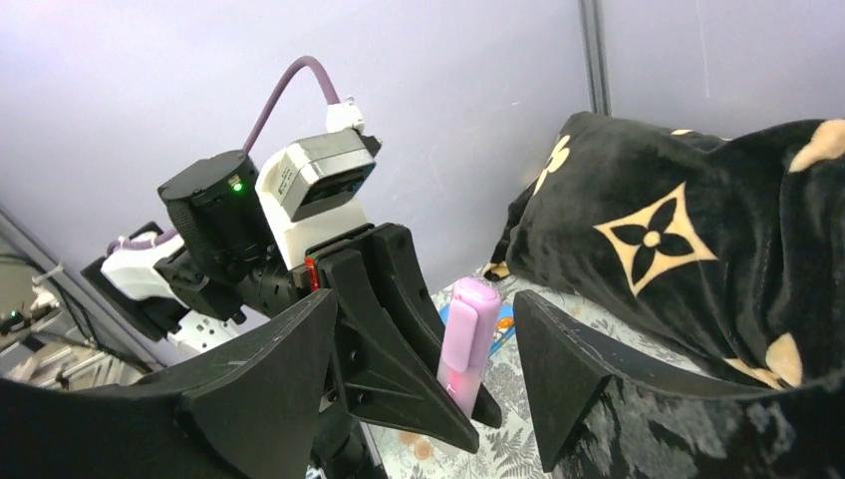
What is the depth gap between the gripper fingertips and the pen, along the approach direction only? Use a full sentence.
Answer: In the pointing direction, the distance still to close between the jaws and the pen is 0.4 in.
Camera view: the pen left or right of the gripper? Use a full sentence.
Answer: To line up with the pen, the gripper must shift right.
